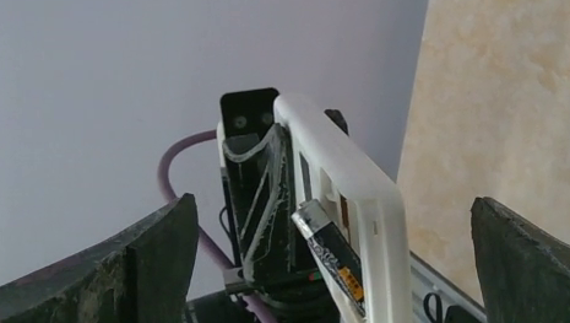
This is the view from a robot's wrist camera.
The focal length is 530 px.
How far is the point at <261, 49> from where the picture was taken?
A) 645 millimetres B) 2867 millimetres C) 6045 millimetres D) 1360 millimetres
A
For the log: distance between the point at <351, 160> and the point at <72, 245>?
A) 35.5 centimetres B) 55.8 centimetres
B
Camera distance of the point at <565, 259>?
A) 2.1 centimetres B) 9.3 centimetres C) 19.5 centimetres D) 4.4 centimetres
B
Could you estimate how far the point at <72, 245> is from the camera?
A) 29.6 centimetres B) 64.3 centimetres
B
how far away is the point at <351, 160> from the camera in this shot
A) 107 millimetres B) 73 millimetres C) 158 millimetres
C
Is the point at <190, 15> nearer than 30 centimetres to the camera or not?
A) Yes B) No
B
